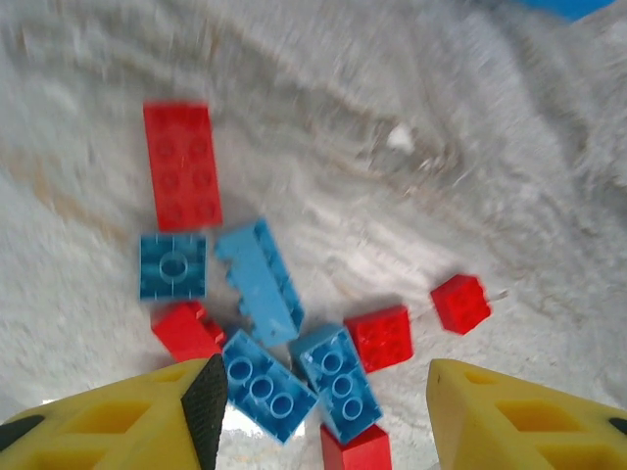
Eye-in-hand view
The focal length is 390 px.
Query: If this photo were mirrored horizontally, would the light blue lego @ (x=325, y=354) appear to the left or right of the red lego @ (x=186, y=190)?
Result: left
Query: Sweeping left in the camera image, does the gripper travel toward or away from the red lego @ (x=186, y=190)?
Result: toward
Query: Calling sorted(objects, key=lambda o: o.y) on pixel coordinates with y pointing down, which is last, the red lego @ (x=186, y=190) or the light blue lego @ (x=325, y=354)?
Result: the light blue lego
